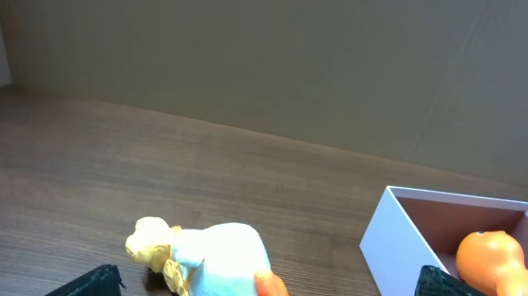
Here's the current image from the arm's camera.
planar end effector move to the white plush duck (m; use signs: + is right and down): [-0.040, 0.106]
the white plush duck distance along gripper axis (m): 0.104
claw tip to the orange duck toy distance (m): 0.333
